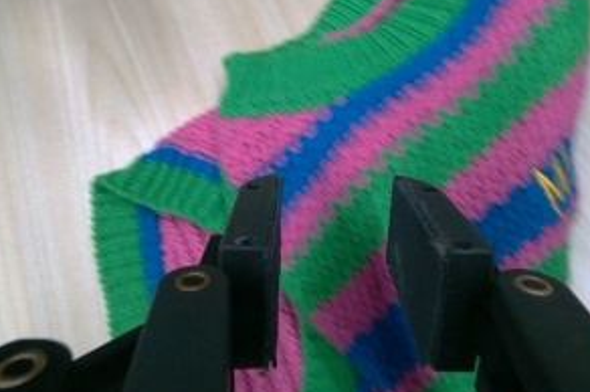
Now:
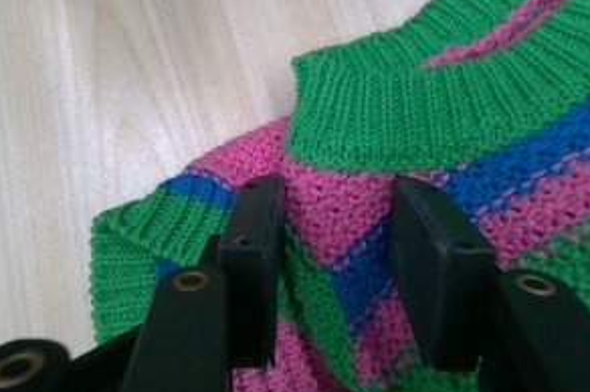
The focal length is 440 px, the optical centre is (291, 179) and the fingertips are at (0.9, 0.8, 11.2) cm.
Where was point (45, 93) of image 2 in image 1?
[55, 108]
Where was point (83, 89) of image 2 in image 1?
[82, 102]
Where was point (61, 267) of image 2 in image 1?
[71, 228]
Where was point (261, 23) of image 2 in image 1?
[208, 39]
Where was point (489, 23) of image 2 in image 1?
[361, 17]
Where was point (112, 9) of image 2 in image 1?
[100, 43]
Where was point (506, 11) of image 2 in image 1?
[372, 8]
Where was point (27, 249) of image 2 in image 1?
[46, 219]
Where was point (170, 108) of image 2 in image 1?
[145, 106]
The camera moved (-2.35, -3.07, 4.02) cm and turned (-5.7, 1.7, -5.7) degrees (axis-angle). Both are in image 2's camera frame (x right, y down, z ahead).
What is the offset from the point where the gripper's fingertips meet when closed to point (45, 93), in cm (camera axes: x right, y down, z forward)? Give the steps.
In image 1: (55, 108)
Lens distortion: small
Without the rotation = (55, 108) rotated by (5.7, -1.7, 5.7) degrees = (43, 36)
Shift in y = 36 − 93 = -57 px
Pixels from centre = 36 − 179 = -143 px
Depth = (focal length × move down − pixels from centre × move ahead) ÷ shift = (440 × (-3.07) − (-143) × 4.02) ÷ (-57) = (-1350.8 − (-574.86)) ÷ (-57) = -775.94 ÷ (-57) = 13.6 cm
Right of the camera = (x − centre x) × depth ÷ focal length = (45 − 291) × 13.6 ÷ 440 = -7.6 cm
Down from the camera = (y − centre y) × depth ÷ focal length = (93 − 179) × 13.6 ÷ 440 = -2.7 cm
Offset = (right, down, depth) − fingertips = (-7.6, -2.7, 13.6) − (0.9, 0.8, 11.2) = (-8.5, -3.5, 2.4) cm
Would closing now pinch that exact spot? no
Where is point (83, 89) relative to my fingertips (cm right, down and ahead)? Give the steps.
In image 1: (82, 102)
Lens distortion: small
Without the rotation = (82, 102) rotated by (5.7, -1.7, 5.7) degrees = (72, 32)
Shift in y = 32 − 89 = -57 px
Pixels from centre = 32 − 179 = -147 px
Depth = (focal length × move down − pixels from centre × move ahead) ÷ shift = (440 × (-3.07) − (-147) × 4.02) ÷ (-57) = (-1350.8 − (-590.94)) ÷ (-57) = -759.86 ÷ (-57) = 13.3 cm
Right of the camera = (x − centre x) × depth ÷ focal length = (83 − 291) × 13.3 ÷ 440 = -6.3 cm
Down from the camera = (y − centre y) × depth ÷ focal length = (89 − 179) × 13.3 ÷ 440 = -2.7 cm
Offset = (right, down, depth) − fingertips = (-6.3, -2.7, 13.3) − (0.9, 0.8, 11.2) = (-7.2, -3.5, 2.1) cm
Would closing now pinch that exact spot? no
